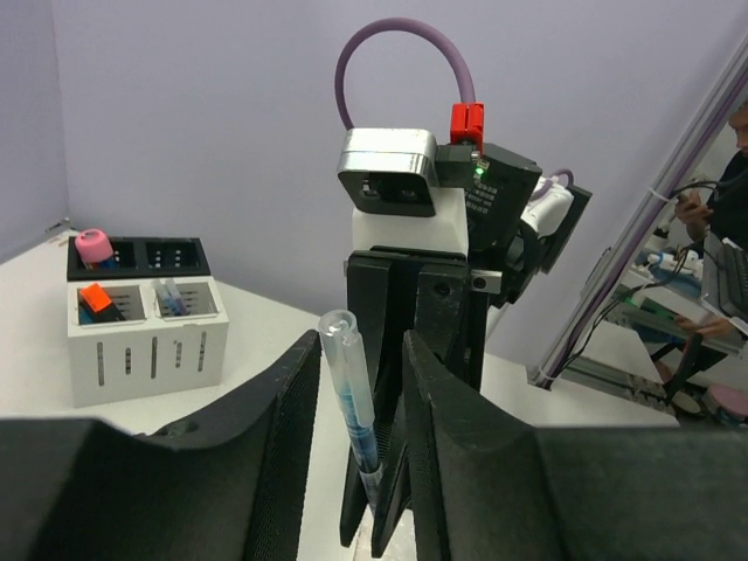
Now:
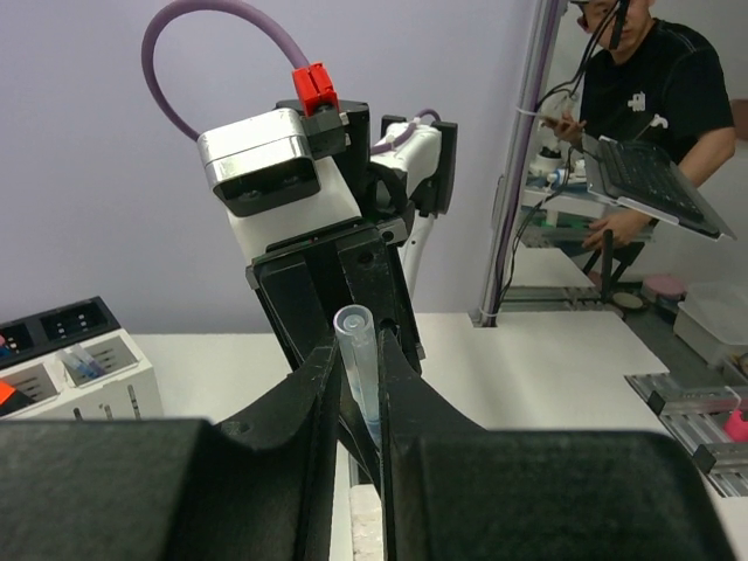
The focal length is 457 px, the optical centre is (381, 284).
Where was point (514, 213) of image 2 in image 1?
[610, 289]
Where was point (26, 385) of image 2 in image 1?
[119, 299]
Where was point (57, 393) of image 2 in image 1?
[145, 318]
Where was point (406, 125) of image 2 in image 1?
[543, 181]
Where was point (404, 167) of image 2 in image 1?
[535, 226]
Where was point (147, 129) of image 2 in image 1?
[291, 101]
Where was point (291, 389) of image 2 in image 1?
on the gripper
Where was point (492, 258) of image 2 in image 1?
[570, 324]
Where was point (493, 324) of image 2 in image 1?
[548, 387]
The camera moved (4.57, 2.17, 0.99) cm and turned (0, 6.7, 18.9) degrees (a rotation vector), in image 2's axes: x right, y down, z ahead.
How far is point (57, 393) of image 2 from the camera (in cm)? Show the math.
Match in image 1: (145, 318)
Lens distortion: small
Without the rotation = (145, 318) rotated by (0, -6.7, -18.9) degrees = (100, 409)
Parallax in x = 100 - 57 = 43 px
Pixels from centre = 100 - 381 = -281 px
Depth = (focal length * move right - pixels from centre * move ahead) / parallax = (457 * 4.57 - (-281) * 0.99) / 43 = (2088.49 - (-278.19)) / 43 = 2366.68 / 43 = 55.0 cm
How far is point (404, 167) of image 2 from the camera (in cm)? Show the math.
Match in image 1: (535, 226)
Lens distortion: small
Without the rotation = (535, 226) rotated by (0, -6.7, -18.9) degrees = (452, 191)
Parallax in x = 452 - 404 = 48 px
Pixels from centre = 452 - 381 = 71 px
Depth = (focal length * move right - pixels from centre * move ahead) / parallax = (457 * 4.57 - 71 * 0.99) / 48 = (2088.49 - 70.29) / 48 = 2018.2 / 48 = 42.0 cm
